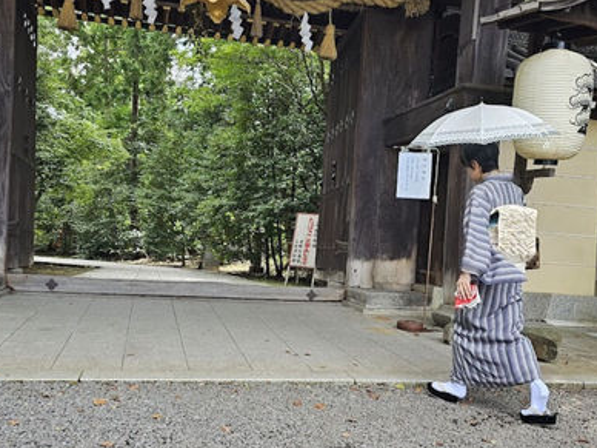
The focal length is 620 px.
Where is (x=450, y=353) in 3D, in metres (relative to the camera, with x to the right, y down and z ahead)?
(1.49, 1.27, 6.01)

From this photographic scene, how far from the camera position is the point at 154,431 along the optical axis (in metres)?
3.37

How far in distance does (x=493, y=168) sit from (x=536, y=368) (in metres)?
1.40

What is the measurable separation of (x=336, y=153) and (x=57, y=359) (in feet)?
22.6

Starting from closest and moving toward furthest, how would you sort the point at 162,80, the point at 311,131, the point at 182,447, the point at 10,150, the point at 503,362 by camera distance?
the point at 182,447 < the point at 503,362 < the point at 10,150 < the point at 311,131 < the point at 162,80

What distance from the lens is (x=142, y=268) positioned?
54.8ft

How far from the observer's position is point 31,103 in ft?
33.6

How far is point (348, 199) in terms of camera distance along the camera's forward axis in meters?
9.65

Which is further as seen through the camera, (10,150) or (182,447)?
(10,150)

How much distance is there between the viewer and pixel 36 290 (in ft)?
28.8

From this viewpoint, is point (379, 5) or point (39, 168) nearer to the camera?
point (379, 5)

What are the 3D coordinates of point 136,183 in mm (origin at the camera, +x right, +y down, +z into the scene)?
(-5726, -1378, 22136)

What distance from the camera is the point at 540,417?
3915 millimetres

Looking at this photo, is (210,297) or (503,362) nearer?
(503,362)

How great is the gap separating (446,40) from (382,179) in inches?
93.4

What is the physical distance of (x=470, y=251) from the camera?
13.8ft

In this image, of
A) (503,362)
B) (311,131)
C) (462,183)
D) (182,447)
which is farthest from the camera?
(311,131)

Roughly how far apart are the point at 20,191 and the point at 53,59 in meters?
9.27

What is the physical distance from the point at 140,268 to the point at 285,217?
5044 mm

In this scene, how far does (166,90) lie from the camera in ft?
80.9

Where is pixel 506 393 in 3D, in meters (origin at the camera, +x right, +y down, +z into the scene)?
(1.63, 1.33, 4.77)

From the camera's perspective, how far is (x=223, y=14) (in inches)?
300

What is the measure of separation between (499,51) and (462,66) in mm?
426
